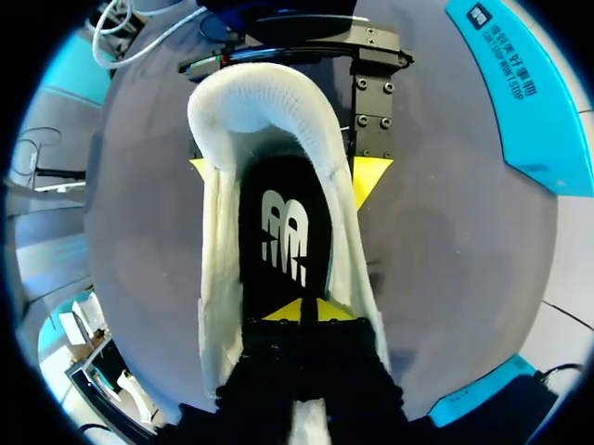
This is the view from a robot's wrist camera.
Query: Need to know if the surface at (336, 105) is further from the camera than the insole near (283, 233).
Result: Yes.
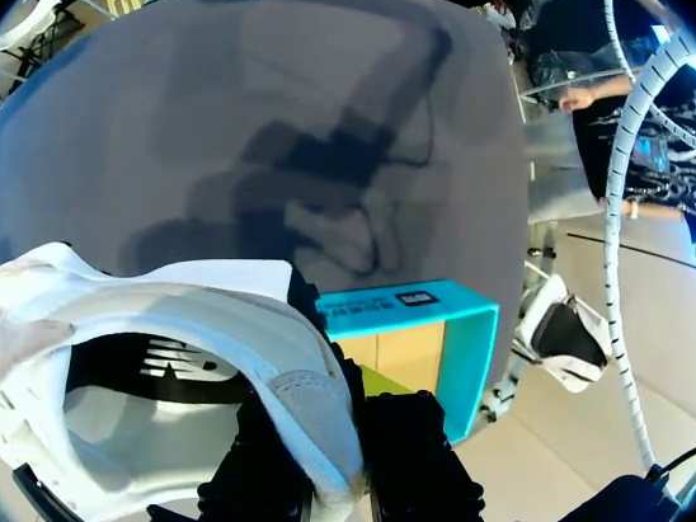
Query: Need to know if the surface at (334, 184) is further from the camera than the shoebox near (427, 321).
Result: Yes.
